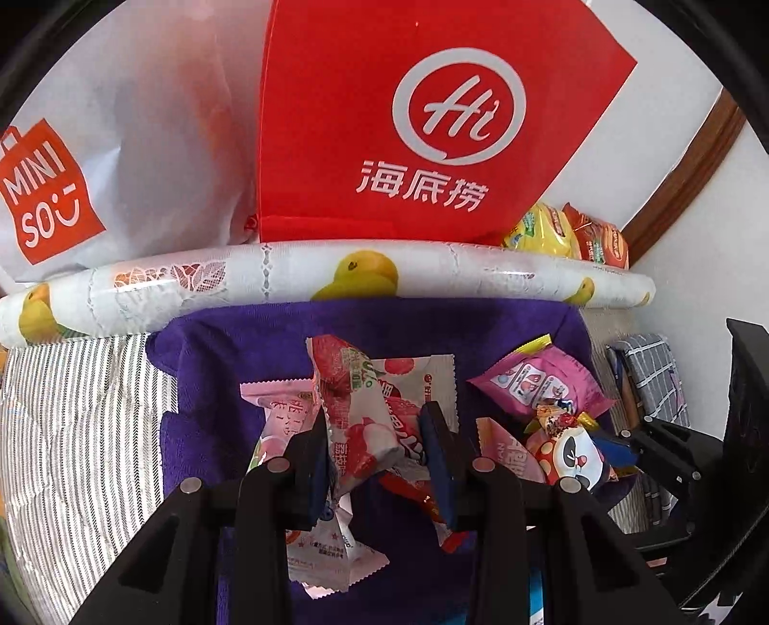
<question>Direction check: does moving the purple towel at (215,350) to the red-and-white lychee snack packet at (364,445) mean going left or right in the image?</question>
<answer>right</answer>
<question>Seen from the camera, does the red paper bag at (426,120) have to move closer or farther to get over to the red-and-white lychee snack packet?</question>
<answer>closer</answer>
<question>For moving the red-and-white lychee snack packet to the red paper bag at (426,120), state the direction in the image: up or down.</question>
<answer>up</answer>
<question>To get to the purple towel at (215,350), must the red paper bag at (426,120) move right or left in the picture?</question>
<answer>left</answer>
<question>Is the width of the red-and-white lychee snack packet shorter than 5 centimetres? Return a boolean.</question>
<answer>true</answer>
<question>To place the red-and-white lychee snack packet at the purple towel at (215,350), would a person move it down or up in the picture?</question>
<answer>up</answer>
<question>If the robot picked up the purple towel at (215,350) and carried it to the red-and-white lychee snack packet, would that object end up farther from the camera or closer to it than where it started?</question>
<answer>closer</answer>
